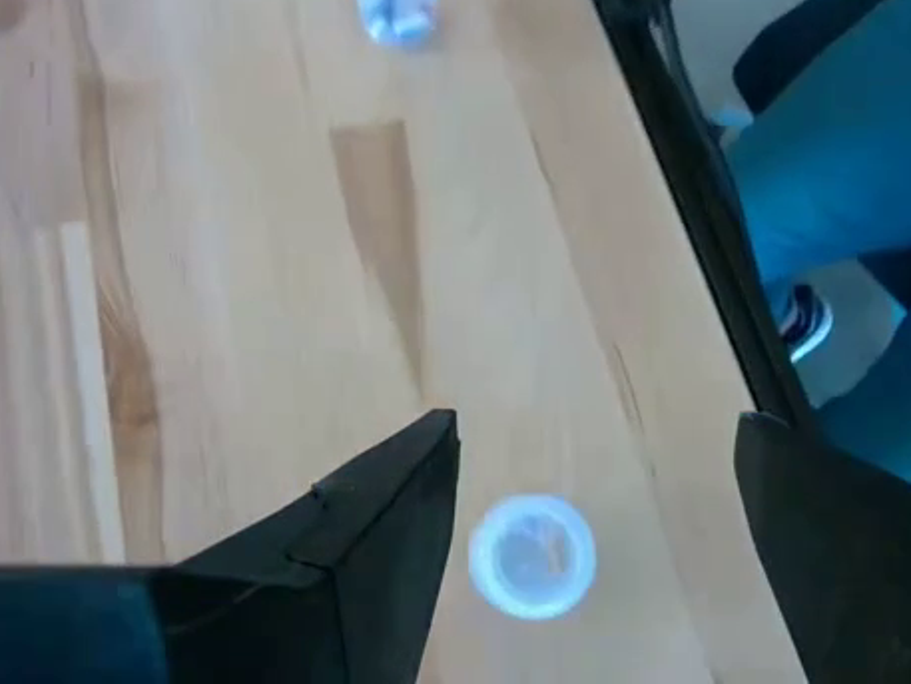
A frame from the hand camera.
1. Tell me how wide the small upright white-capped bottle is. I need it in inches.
about 1.7 inches
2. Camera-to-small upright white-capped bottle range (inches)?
about 8.7 inches
